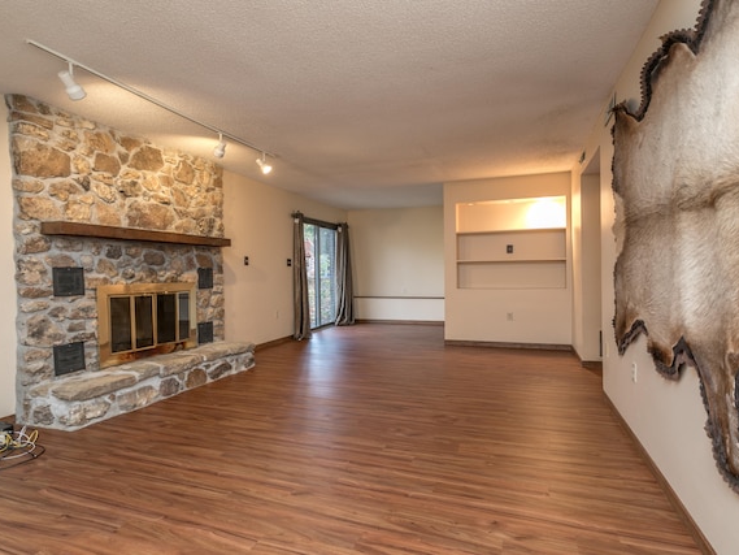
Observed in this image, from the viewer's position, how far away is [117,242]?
4.00 m

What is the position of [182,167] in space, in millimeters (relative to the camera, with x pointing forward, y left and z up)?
(4804, 2097, 1236)

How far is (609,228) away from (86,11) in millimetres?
3509

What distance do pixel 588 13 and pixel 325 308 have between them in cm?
726

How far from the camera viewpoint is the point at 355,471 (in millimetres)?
2477

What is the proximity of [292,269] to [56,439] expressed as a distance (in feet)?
14.9

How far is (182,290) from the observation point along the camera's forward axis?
187 inches

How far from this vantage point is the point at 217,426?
10.5 ft

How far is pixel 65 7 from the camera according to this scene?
2118 millimetres

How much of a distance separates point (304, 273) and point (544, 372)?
163 inches

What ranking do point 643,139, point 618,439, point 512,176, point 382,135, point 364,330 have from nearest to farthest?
point 643,139
point 618,439
point 382,135
point 512,176
point 364,330

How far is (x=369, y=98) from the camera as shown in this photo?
3321 millimetres

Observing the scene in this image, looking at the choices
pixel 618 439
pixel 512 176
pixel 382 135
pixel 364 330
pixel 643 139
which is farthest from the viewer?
pixel 364 330

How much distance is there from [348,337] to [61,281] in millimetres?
4705

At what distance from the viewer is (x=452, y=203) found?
6519 millimetres

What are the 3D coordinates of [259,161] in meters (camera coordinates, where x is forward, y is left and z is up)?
(4.73, 1.22, 1.27)

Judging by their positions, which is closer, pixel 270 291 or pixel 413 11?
pixel 413 11

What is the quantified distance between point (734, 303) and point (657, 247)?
72 cm

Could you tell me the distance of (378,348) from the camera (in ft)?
20.9

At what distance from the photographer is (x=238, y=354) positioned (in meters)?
4.88

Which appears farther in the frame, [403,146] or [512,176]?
[512,176]

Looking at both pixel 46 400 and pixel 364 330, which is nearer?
pixel 46 400

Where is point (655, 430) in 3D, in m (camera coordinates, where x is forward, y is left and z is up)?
(2.37, -1.53, -0.82)
